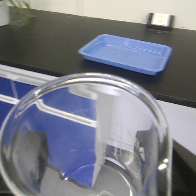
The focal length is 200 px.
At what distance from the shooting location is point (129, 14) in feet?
4.137

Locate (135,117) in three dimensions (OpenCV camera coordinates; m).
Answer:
(0.022, 0.012, 0.119)

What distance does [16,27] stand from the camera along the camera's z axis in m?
1.092

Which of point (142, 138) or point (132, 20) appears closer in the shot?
point (142, 138)

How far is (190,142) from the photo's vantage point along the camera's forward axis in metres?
0.753

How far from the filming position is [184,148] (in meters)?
0.104

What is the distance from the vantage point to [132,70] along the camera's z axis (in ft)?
2.482

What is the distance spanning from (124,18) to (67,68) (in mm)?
711

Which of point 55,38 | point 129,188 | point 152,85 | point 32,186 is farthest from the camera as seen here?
point 55,38

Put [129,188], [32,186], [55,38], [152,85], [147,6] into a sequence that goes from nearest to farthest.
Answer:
1. [32,186]
2. [129,188]
3. [152,85]
4. [55,38]
5. [147,6]

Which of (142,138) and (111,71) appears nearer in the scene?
(142,138)

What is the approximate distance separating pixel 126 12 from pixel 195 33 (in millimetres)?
422

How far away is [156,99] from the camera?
636 mm

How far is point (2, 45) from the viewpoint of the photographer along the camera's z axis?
0.902 m

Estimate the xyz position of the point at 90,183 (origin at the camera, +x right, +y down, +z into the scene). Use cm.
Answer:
(-0.8, 9.1, 21.8)

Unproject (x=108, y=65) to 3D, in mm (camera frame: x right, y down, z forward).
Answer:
(43, -130, 795)

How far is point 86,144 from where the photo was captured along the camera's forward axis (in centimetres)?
13.7

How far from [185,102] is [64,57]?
0.489 metres

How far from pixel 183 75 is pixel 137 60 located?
18.7cm

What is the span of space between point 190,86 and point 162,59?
160mm

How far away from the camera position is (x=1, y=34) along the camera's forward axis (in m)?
1.002

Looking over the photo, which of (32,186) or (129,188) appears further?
(129,188)

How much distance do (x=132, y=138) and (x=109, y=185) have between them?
0.102ft
